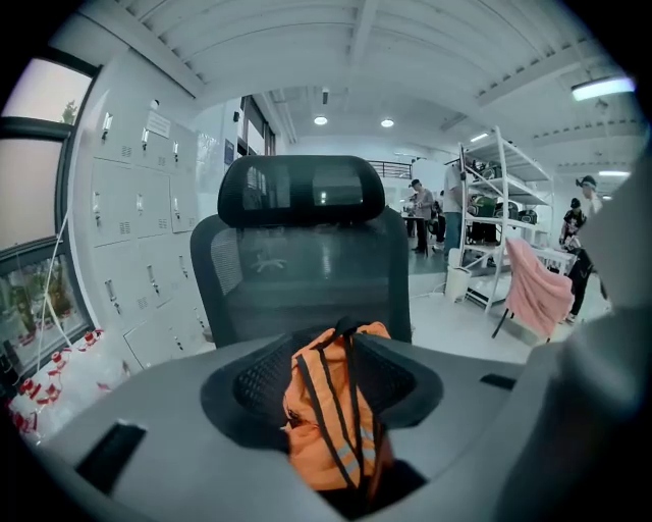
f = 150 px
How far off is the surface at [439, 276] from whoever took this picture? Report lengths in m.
1.74
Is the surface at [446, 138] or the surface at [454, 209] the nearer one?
surface at [454, 209]
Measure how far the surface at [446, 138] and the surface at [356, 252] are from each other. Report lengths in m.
7.91
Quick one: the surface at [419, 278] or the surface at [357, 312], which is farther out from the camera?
surface at [419, 278]
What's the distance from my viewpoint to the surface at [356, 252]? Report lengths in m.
0.36
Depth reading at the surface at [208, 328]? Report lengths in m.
1.13
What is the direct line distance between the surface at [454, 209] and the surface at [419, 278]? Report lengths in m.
1.22
